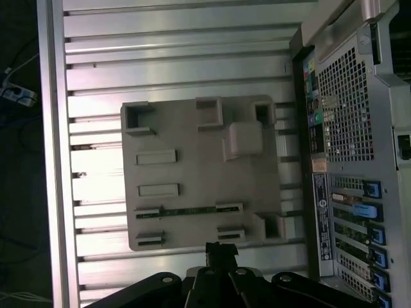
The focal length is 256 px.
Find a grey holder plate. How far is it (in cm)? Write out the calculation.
Location: (193, 180)
Edges: (125, 177), (278, 166)
Size in pixels = sqrt((278 - 125)^2 + (177 - 166)^2) = 153 px
True size ≈ 21.6 cm
Depth = focal length * true size / size in pixels = 256 * 21.6 / 153 = 36.1 cm
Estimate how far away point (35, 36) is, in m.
1.180
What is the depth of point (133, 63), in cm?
36.9
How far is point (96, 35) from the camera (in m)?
0.370
